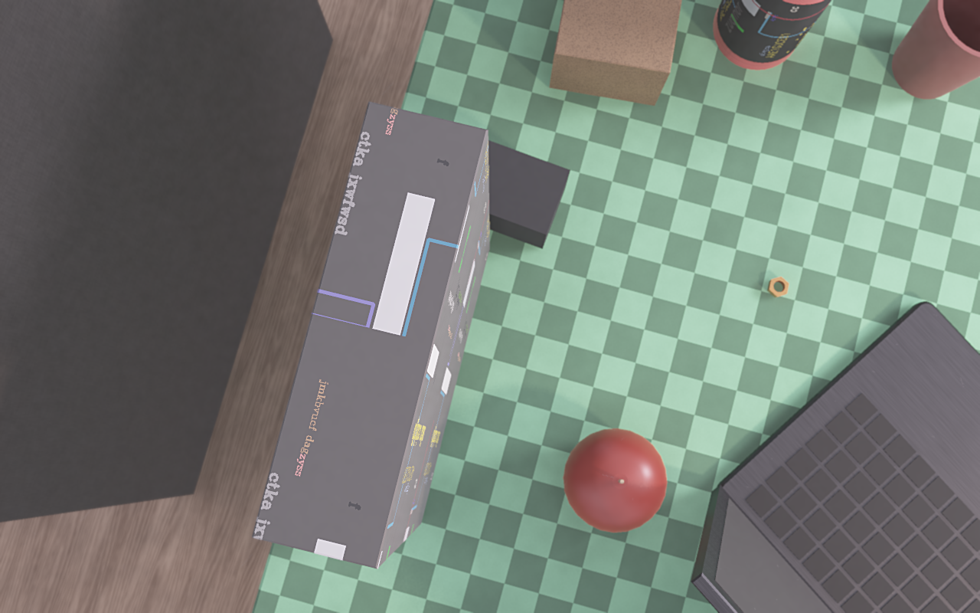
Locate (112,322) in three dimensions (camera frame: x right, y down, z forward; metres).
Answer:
(-0.400, 0.017, 1.166)

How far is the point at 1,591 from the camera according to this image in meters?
1.668

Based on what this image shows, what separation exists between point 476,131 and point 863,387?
401 mm

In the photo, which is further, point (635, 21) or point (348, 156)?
point (348, 156)

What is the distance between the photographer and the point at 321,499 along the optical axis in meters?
0.476

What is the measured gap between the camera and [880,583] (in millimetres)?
747

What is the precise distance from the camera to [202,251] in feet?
4.607

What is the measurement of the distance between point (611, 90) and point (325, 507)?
42.5cm

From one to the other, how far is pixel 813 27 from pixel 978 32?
0.367 feet

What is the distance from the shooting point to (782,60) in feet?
2.637

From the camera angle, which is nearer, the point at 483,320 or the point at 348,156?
the point at 483,320

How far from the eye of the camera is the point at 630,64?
28.91 inches

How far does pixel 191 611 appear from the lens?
1.664 m

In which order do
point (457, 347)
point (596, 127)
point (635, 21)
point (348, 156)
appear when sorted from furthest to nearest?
point (348, 156)
point (596, 127)
point (635, 21)
point (457, 347)

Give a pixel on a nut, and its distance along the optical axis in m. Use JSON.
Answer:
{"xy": [782, 283], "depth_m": 0.783}

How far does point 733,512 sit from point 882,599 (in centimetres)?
12.4

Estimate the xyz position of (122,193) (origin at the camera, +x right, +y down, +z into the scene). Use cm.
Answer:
(-36.7, -11.3, 109.7)

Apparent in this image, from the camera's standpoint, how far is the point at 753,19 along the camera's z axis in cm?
73.2
